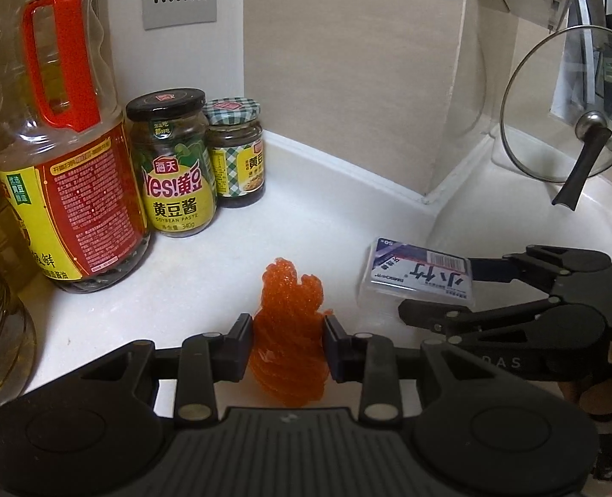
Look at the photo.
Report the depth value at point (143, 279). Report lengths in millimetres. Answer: roughly 235 mm
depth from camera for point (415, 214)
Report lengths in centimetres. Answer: roughly 24.9 cm
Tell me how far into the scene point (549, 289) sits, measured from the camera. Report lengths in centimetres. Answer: roughly 17.2 cm
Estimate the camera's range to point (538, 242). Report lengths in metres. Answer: roughly 0.317 m
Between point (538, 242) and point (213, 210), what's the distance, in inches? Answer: roughly 14.7 in
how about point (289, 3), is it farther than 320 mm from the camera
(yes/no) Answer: no
